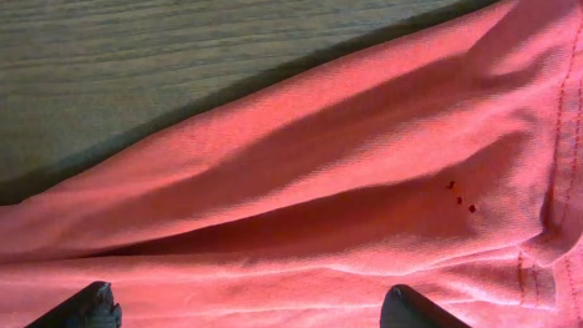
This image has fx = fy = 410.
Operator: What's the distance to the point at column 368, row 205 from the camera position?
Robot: Approx. 7.7 inches.
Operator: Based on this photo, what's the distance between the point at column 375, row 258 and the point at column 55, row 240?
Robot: Approx. 6.5 inches.
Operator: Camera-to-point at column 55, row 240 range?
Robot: Approx. 8.0 inches.
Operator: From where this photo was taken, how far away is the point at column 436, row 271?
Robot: Approx. 8.1 inches.
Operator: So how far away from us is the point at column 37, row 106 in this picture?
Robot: Approx. 7.6 inches.
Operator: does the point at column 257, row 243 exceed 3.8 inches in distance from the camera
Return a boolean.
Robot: True
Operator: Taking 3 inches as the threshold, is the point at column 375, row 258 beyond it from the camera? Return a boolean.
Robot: True
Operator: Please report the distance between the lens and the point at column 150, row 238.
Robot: Approx. 8.0 inches.
